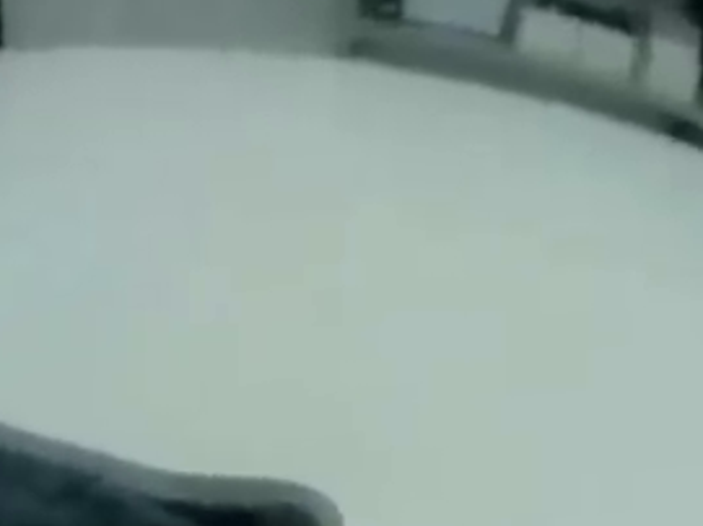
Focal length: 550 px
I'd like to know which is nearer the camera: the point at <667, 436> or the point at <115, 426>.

The point at <115, 426> is nearer the lens.

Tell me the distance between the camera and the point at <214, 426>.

I'd estimate 15.5 centimeters.

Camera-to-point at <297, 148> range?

The point at <297, 148> sits about 37.0 centimeters away.

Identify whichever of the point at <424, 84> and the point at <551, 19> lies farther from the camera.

The point at <551, 19>.

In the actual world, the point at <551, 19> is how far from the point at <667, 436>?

The distance is about 200.1 centimeters.

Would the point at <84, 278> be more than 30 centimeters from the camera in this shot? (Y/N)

N

